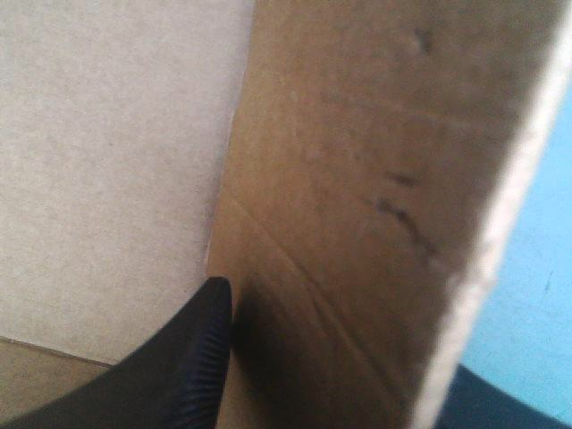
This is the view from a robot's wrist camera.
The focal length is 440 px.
| farthest of the spot at pixel column 105, row 396 and the spot at pixel column 28, row 99 | The spot at pixel column 28, row 99. |
| camera range to the spot at pixel column 216, row 110 | 153 mm. |
| the spot at pixel column 219, row 182 depth estimate | 157 mm. |
| the spot at pixel column 83, row 76 distance to camera | 155 mm. |
| lens-to-spot at pixel column 71, row 15 distance | 150 mm. |
